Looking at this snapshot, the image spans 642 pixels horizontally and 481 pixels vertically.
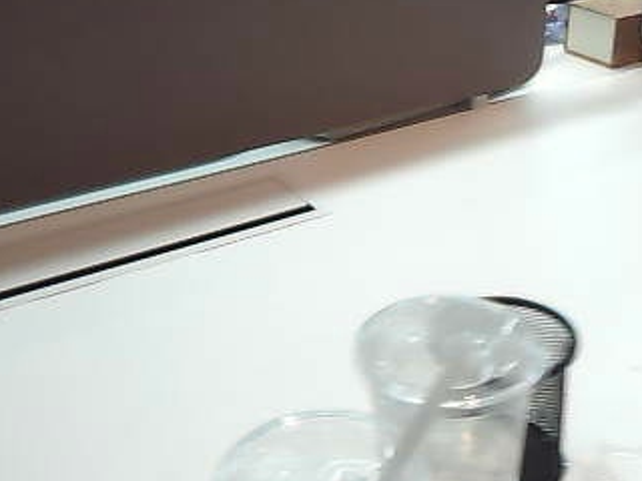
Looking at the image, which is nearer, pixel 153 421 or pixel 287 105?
pixel 153 421

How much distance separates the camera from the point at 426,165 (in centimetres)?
100.9

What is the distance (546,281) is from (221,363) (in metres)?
0.288

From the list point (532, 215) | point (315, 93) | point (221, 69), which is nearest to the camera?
point (532, 215)

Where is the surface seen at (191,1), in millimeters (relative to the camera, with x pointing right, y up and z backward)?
(-125, 235, -914)

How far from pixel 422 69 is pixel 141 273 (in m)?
0.454

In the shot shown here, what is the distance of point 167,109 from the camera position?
0.953 meters

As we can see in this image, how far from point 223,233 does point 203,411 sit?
0.271m

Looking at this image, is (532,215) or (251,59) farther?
(251,59)

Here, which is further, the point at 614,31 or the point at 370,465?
the point at 614,31

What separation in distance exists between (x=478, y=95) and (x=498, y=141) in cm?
11.3

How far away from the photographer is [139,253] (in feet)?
2.813

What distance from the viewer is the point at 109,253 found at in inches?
33.84

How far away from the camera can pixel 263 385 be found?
26.40 inches

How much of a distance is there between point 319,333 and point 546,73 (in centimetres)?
71.7

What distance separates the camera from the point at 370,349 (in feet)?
1.484

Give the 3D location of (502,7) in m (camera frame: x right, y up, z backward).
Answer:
(0.224, 0.289, -1.112)

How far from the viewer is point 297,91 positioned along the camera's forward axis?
102.1 centimetres

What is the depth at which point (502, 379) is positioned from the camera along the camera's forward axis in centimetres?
42.6

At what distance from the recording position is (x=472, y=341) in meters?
0.452

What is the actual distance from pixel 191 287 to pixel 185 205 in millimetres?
165

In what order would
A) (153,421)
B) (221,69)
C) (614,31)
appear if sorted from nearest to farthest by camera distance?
(153,421), (221,69), (614,31)

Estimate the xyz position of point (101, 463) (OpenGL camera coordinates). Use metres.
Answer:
(-0.141, -0.145, -0.608)
